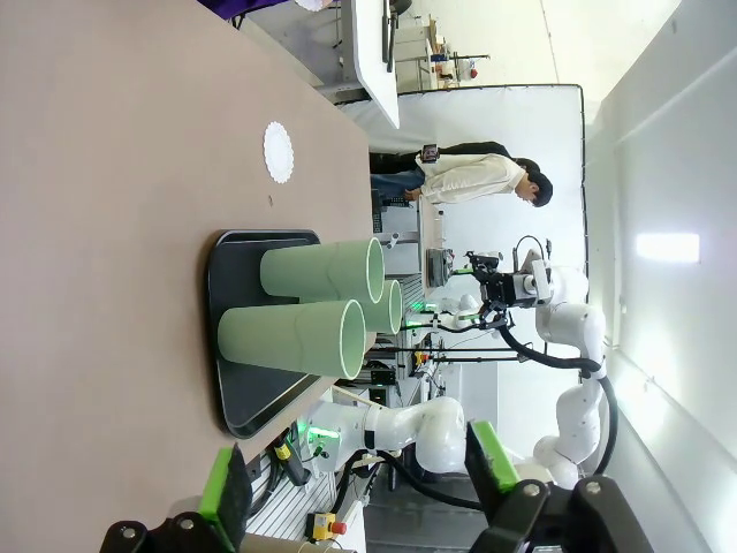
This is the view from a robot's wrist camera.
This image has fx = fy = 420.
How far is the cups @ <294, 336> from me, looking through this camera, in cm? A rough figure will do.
42 cm
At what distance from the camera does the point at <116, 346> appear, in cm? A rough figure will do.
32 cm
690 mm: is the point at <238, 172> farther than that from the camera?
No
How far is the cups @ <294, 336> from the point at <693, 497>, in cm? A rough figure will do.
362 cm
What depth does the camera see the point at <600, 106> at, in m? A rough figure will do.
3.67 m
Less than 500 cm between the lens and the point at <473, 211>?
Yes
